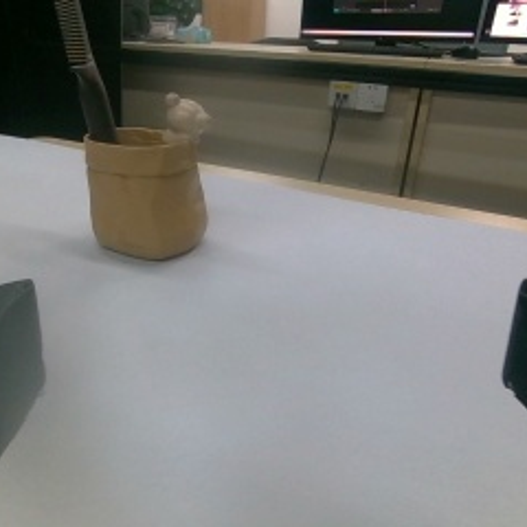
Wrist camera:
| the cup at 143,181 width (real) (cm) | 7.5 |
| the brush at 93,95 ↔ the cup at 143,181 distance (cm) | 6.6 |
